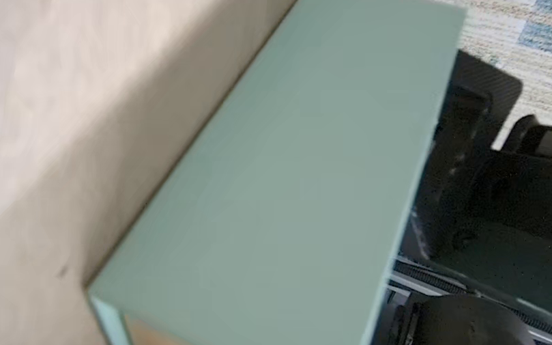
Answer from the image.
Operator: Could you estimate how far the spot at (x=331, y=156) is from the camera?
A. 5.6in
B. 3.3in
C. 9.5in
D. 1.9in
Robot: B
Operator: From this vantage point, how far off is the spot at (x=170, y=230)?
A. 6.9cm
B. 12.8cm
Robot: A
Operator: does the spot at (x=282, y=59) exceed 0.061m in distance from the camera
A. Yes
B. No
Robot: A
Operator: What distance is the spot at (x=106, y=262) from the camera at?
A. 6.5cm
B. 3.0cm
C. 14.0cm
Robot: A
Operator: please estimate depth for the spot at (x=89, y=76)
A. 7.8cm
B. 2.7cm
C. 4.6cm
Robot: C
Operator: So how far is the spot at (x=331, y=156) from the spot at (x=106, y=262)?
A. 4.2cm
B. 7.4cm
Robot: A
